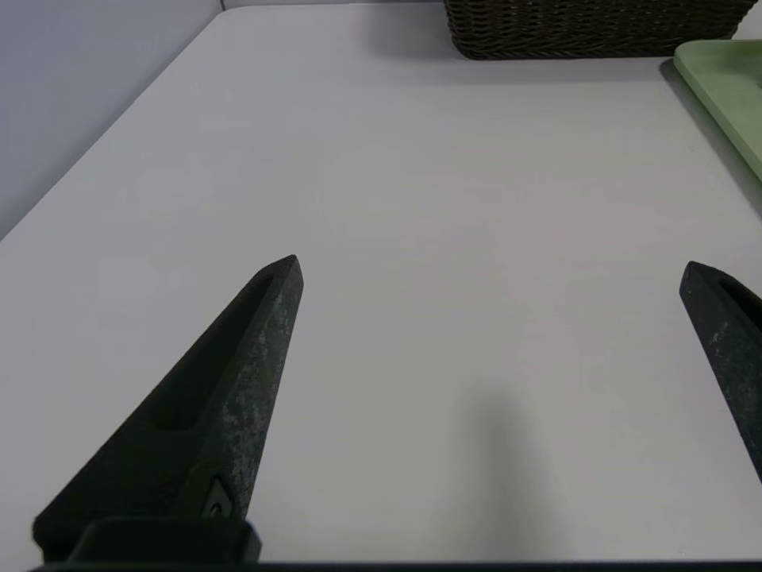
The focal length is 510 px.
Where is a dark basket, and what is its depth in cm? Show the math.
Position in the image: (594, 27)
Opposite edges: (449, 30), (736, 30)
Span in the image = 736 - 449 = 287 px
Real span ≈ 23.7 cm
Distance = focal length * real span / span in the image = 510 * 23.7 / 287 = 42.1 cm
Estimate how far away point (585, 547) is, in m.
0.160
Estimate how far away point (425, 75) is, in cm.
41.1
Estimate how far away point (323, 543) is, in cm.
16.2
